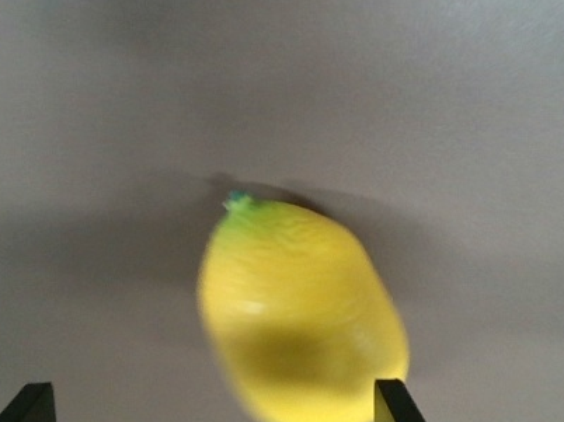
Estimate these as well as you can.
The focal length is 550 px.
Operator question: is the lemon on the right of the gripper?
Yes.
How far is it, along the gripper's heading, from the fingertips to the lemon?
0.6 inches.
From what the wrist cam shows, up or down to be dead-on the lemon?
Up.
